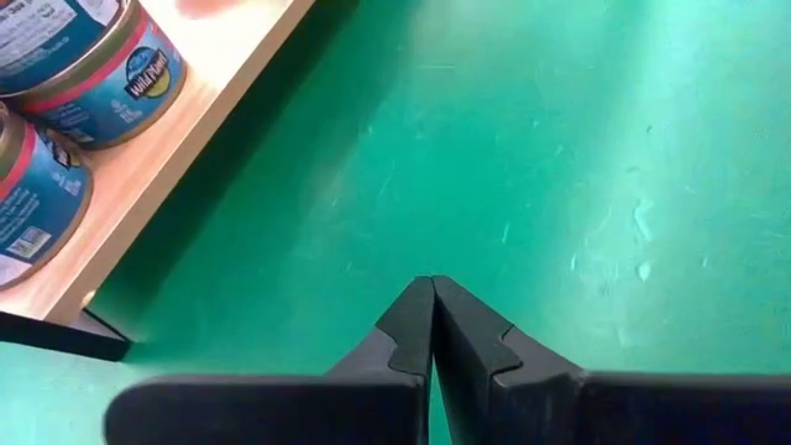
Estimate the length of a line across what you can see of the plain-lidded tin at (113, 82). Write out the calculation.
Actual size ≈ 7.1 cm
Edge pixels: (55, 128), (168, 40)
Apparent size = sqrt((168 - 55)^2 + (128 - 40)^2) = 143 px
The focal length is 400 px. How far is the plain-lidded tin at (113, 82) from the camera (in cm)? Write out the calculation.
Distance = focal length * actual size / apparent size = 400 * 7.1 / 143 = 19.9 cm
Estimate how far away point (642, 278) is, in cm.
14.9
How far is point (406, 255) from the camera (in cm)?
18.3
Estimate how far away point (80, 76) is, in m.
0.182
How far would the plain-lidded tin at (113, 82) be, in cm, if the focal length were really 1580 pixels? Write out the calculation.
Distance = focal length * actual size / apparent size = 1580 * 7.1 / 143 = 78.4 cm
